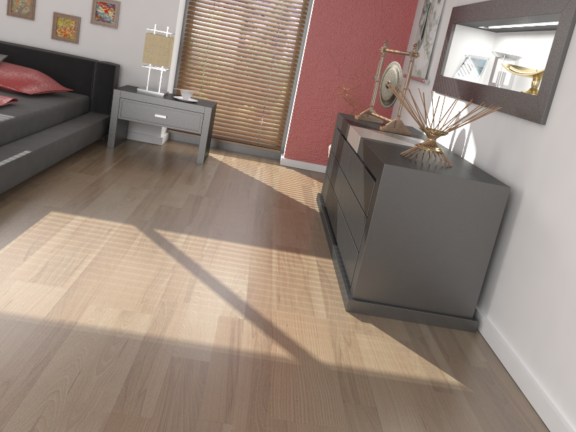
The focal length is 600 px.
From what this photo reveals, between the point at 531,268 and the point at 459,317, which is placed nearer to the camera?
the point at 531,268

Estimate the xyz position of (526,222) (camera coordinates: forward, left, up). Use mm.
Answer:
(2240, -895, -23)

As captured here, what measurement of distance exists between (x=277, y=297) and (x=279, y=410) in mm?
758

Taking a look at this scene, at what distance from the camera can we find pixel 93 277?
2.25 meters

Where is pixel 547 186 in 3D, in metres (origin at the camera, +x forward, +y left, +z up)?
(2.12, -0.93, 0.10)

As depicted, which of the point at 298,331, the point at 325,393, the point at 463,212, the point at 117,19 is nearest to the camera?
the point at 325,393

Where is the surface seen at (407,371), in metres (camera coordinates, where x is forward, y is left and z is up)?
(2.01, -0.40, -0.52)

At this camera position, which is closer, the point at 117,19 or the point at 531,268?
the point at 531,268

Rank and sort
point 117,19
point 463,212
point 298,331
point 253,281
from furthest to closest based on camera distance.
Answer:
point 117,19, point 253,281, point 463,212, point 298,331

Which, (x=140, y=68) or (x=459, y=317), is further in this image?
(x=140, y=68)

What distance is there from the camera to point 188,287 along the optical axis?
232 cm

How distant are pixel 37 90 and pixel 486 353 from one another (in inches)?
127

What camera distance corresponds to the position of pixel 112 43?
4594mm

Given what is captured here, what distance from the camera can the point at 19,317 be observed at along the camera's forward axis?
1882 millimetres

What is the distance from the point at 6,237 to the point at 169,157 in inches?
81.1

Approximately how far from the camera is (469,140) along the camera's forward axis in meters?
3.00

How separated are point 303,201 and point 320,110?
1.19 meters

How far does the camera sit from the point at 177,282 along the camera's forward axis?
92.5 inches

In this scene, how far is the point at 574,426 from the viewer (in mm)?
1734

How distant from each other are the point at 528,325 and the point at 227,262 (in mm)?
1247

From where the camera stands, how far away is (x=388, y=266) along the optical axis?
236cm

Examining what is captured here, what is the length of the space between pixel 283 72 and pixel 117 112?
1424 millimetres

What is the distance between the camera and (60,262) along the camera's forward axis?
2.32 meters
